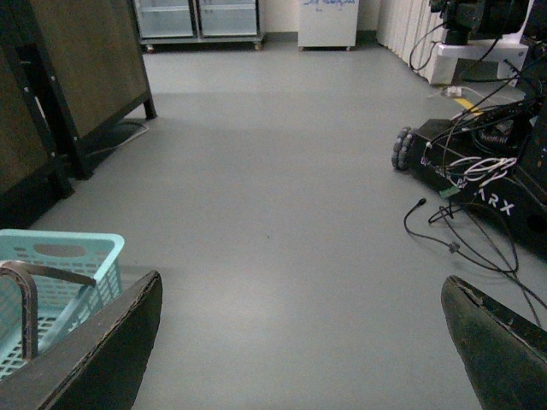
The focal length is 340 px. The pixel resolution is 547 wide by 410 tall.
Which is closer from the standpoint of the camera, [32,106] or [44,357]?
[44,357]

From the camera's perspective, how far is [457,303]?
0.300ft

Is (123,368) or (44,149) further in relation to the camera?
(44,149)

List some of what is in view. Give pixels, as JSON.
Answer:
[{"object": "basket", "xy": [60, 248]}]

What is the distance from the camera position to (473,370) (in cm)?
8.6

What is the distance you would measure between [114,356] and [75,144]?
1.33 metres

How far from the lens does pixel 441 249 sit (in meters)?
0.88

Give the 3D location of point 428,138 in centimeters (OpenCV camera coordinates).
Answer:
(48.2, -22.0, 105.6)

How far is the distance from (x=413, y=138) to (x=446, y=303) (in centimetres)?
112.4

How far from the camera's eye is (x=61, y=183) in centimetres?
113.8

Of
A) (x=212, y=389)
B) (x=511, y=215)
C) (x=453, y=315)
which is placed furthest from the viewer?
(x=511, y=215)

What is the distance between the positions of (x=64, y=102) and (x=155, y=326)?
4.251ft

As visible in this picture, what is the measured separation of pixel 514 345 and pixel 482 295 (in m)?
0.02

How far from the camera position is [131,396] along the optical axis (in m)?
0.08

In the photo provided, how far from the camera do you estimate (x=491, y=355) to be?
79 mm

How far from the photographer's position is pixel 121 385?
78mm

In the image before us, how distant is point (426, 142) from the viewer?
1.06 metres

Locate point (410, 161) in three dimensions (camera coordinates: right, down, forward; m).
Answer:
(0.459, -0.159, 1.139)
